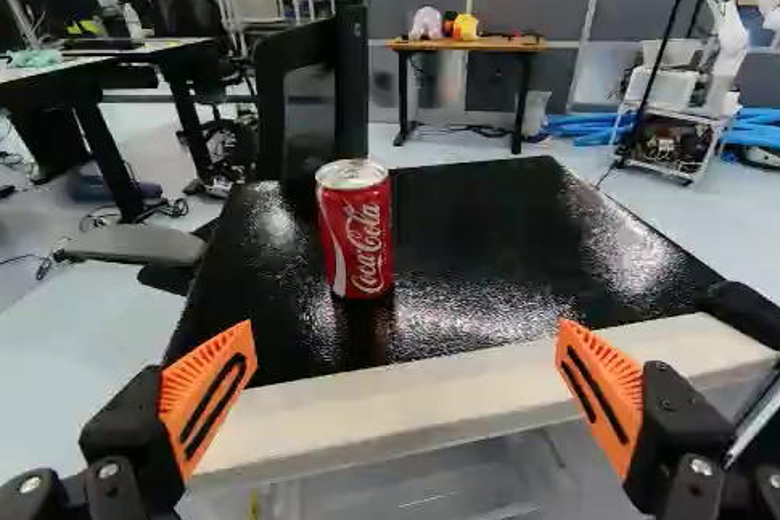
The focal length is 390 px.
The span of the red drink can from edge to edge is 5.5 centimeters.
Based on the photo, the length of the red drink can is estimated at 11.3 centimeters.
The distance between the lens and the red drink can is 28.6 centimeters.
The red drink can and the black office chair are 48.6 centimeters apart.
